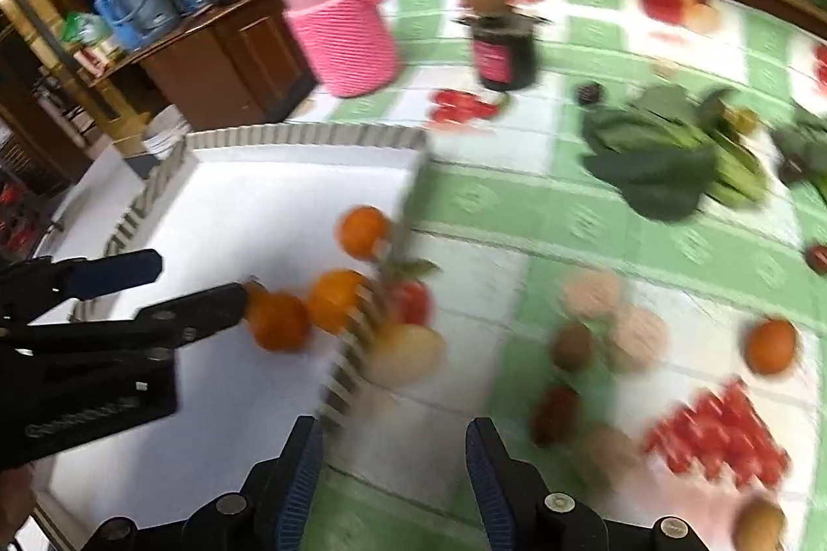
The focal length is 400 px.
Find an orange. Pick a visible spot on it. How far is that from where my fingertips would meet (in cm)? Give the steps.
Where the fingertips would meet: at (395, 434), depth ≈ 12.9 cm
Orange: at (364, 225), depth ≈ 21.4 cm
Forward = object depth − fingertip depth = 21.4 − 12.9 = 8.5 cm
Right of the fingertips ≈ -1.6 cm
Down from the fingertips ≈ -8.9 cm
Distance = √(forward² + right² + down²) = √(8.5² + (-1.6)² + (-8.9)²) = 12.4 cm
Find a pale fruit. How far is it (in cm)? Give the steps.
Position in the image: (407, 352)
Opposite edges: (402, 386), (409, 324)
Span in pixels = √((409 − 402)² + (386 − 324)²) = 62 px
Physical span ≈ 3.3 cm
Distance = focal length × physical span ÷ span in pixels = 400 × 3.3 ÷ 62 = 21.3 cm
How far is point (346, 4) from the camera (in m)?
0.240
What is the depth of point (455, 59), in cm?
32.0
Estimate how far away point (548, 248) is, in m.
0.207
